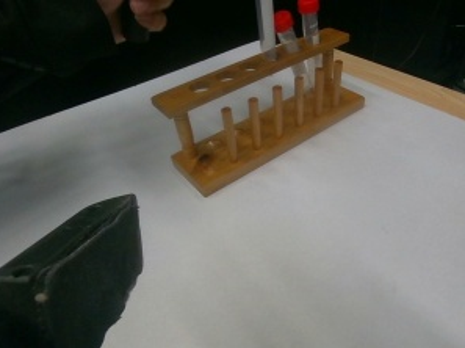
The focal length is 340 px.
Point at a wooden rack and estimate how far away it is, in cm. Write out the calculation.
Position in the image: (213, 160)
Edge pixels: (181, 145), (340, 81)
Size in pixels = √((340 − 181)² + (145 − 81)²) = 171 px
True size ≈ 19.3 cm
Distance = focal length × true size ÷ size in pixels = 340 × 19.3 ÷ 171 = 38.4 cm
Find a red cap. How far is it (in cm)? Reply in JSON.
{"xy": [282, 16], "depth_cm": 33.4}
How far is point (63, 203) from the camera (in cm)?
34.0
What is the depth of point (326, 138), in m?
0.392
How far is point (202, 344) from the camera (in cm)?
23.0
